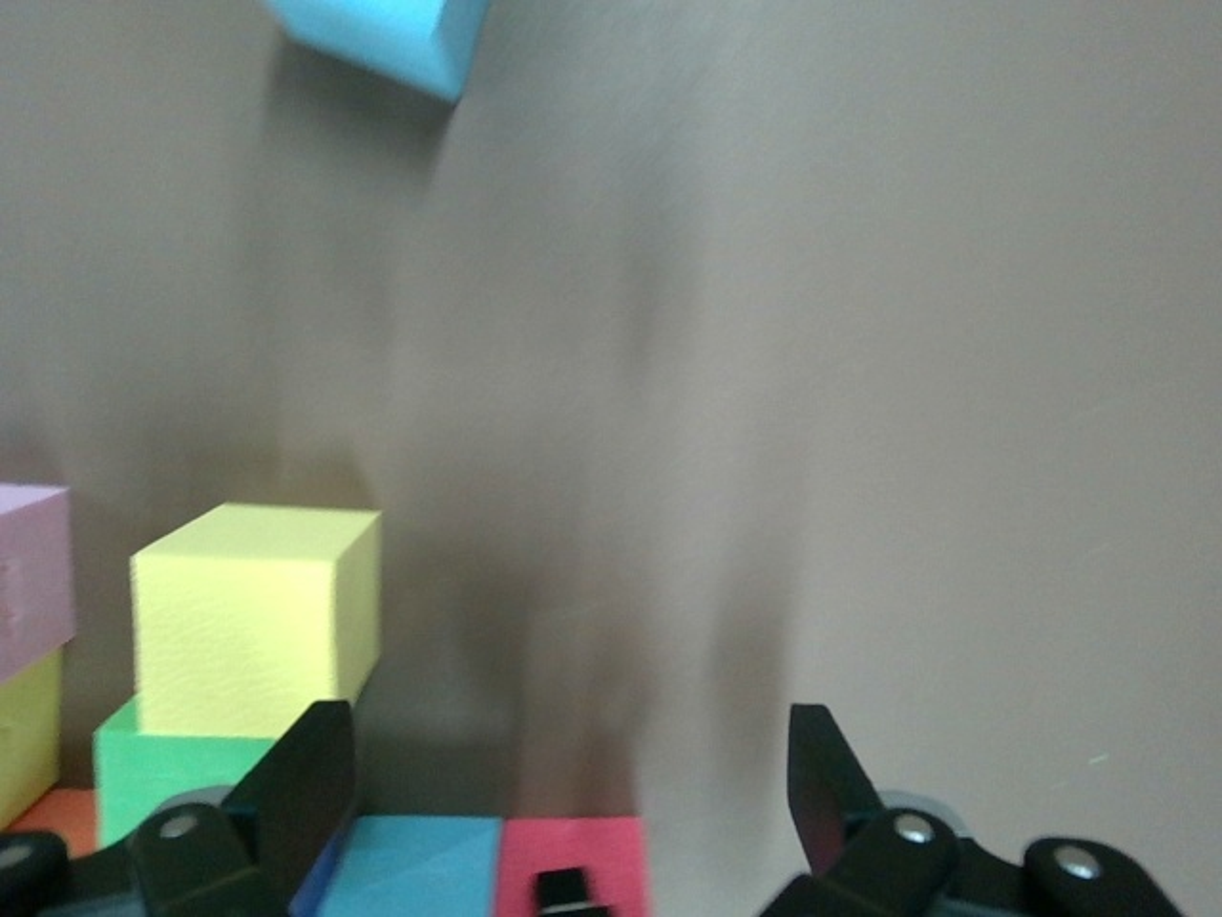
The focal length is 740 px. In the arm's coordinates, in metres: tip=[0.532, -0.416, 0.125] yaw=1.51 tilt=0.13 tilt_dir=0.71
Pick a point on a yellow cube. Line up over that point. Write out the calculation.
Yellow cube: pixel (254, 616)
Going straight down, the gripper lands at: (559, 562)
Gap right in the picture ≈ -0.095 m
Gap up in the picture ≈ 0.006 m (as if seen from straight overhead; perspective puts the point's pixel below the landing spot)
Picture right, in the arm's axes = (cos(yaw), sin(yaw)) = (cos(1.51), sin(1.51)) = (0.061, 0.998)
Picture up, in the arm's axes = (-sin(yaw), cos(yaw)) = (-0.998, 0.061)
Move = gap right × picture right + gap up × picture up = -0.095 × (0.061, 0.998) + 0.006 × (-0.998, 0.061) = (-0.012, -0.094) m
Goal = tip + move = (0.532, -0.416) + (-0.012, -0.094) = (0.520, -0.510) m
Length of the move = √((-0.012)² + (-0.094)²) = 0.095 m
Lined up before moving (within 0.02 m)? 0.095 ≥ 0.02, so no
